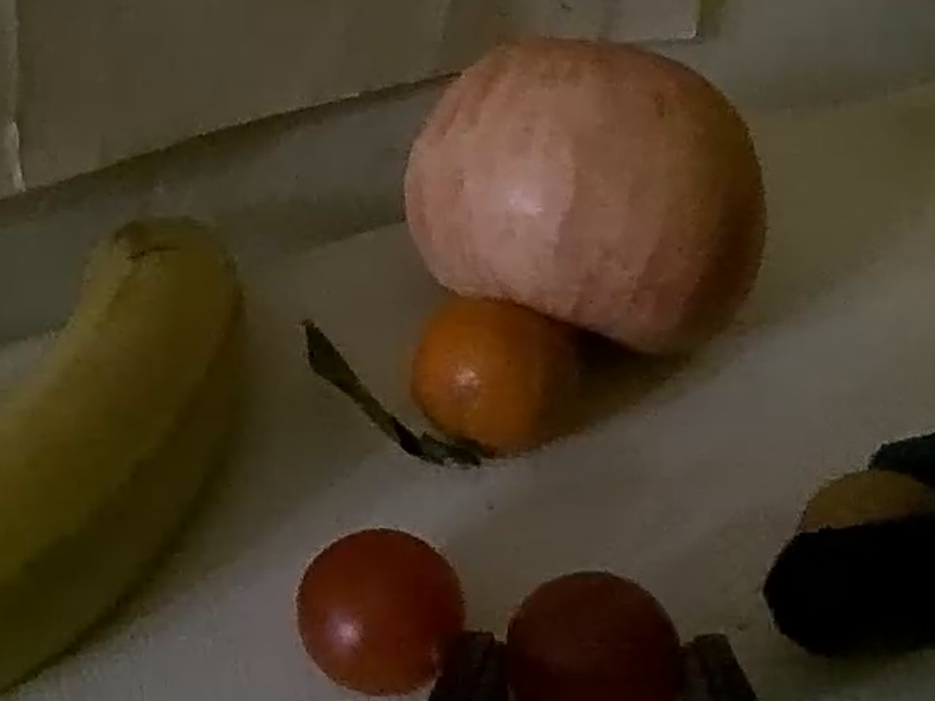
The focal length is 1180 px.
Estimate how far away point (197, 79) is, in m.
0.224
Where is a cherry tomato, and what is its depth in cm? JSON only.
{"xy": [593, 657], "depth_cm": 15.3}
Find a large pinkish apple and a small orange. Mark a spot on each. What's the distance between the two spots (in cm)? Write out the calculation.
Large pinkish apple: at (586, 192), depth ≈ 20.0 cm
Small orange: at (495, 373), depth ≈ 20.2 cm
Difference across the image ≈ 3.5 cm
Depth difference = 20.2 − 20.0 = 0.2 cm
Straight-line distance = √(difference across the image² + depth difference²) = √(3.5² + 0.2²) = 3.5 cm
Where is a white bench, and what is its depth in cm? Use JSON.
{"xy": [893, 310], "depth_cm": 25.9}
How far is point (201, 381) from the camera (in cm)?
19.1
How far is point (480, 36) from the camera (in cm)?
26.7
